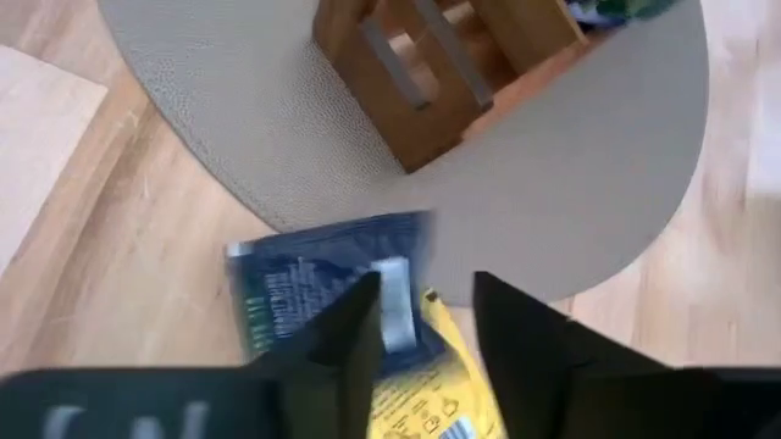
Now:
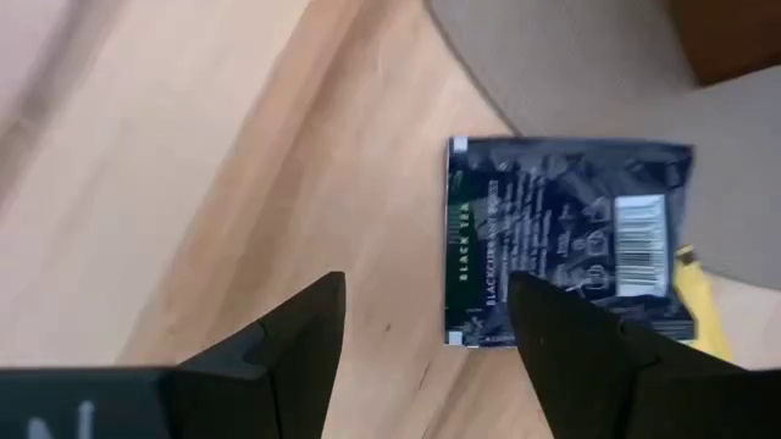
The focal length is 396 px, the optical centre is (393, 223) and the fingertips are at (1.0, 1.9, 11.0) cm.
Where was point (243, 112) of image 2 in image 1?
[12, 247]
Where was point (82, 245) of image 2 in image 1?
out of view
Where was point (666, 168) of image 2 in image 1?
[401, 236]
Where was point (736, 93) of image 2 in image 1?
[435, 174]
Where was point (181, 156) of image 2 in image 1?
out of view
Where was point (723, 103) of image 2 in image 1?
[428, 180]
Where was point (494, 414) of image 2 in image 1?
out of view
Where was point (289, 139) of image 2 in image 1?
[63, 262]
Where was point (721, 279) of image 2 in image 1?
[456, 309]
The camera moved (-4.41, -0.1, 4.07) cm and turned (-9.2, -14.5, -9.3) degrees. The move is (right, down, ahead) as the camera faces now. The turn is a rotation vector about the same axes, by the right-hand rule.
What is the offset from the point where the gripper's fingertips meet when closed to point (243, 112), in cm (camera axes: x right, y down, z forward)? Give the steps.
In image 1: (12, 247)
Lens distortion: small
With the camera's turn undone = (12, 247) rotated by (9.2, 14.5, 9.3) degrees = (172, 140)
Parallax in x = 172 - 243 = -71 px
Pixels from centre = 172 - 393 = -221 px
Depth = (focal length × move right - pixels from centre × move ahead) / parallax = (396 × (-4.41) - (-221) × 4.07) / (-71) = (-1746.36 - (-899.47)) / (-71) = -846.89 / (-71) = 11.9 cm
Right of the camera = (x - centre x) × depth / focal length = (243 - 393) × 11.9 / 396 = -4.5 cm
Down from the camera = (y - centre y) × depth / focal length = (112 - 223) × 11.9 / 396 = -3.3 cm
Offset = (right, down, depth) - fingertips = (-4.5, -3.3, 11.9) - (1.0, 1.9, 11.0) = (-5.5, -5.2, 0.9) cm
Is that point where the fingertips would close? no
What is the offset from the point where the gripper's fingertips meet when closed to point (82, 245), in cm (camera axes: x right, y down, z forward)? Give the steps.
In image 1: out of view, so can't triangulate
Estimated depth ≈ 10.8 cm
Right of the camera = (x - centre x) × depth / focal length = (82 - 393) × 10.8 / 396 = -8.5 cm
Down from the camera = (y - centre y) × depth / focal length = (245 - 223) × 10.8 / 396 = 0.6 cm
Offset = (right, down, depth) - fingertips = (-8.5, 0.6, 10.8) - (1.0, 1.9, 11.0) = (-9.5, -1.3, -0.2) cm
Is that point where the fingertips would close? no
